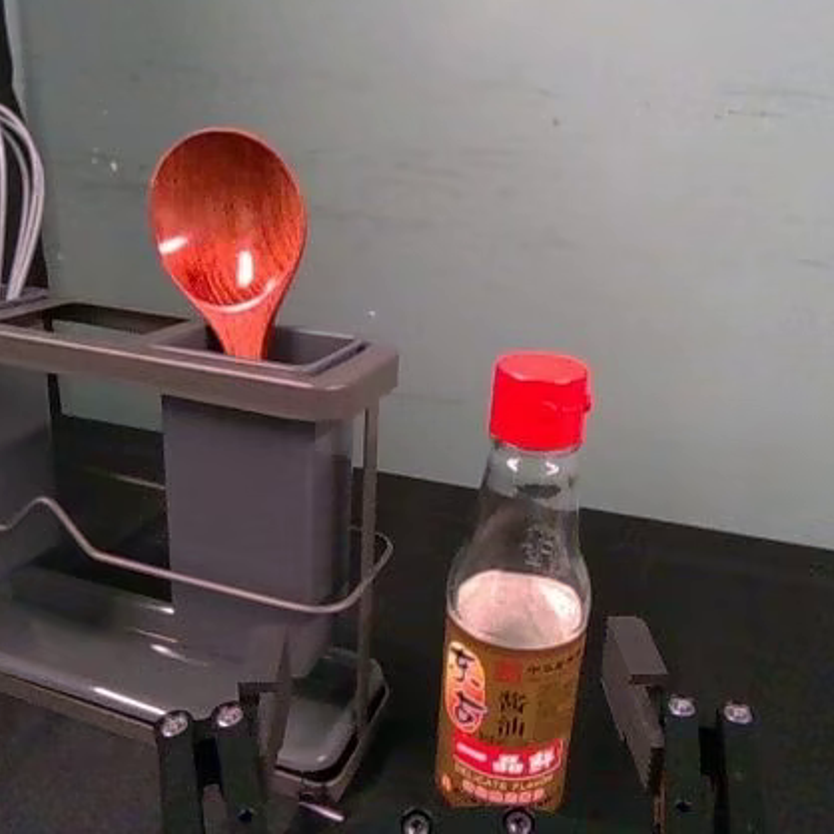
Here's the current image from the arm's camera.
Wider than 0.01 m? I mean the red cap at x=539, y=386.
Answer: Yes.
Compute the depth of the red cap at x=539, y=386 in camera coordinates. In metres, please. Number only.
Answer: 0.227
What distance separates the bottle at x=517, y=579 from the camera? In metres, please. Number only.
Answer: 0.246
